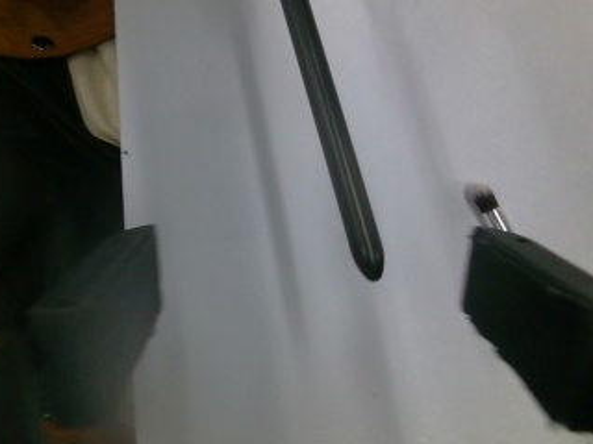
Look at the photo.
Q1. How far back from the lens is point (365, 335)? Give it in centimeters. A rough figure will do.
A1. 17 cm

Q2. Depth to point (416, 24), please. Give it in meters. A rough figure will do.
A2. 0.18 m

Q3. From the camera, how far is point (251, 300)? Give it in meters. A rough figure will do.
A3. 0.18 m

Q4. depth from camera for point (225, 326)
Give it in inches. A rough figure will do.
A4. 7 in

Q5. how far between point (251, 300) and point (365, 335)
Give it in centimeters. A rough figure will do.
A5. 5 cm

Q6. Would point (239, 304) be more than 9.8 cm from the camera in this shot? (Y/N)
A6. Y

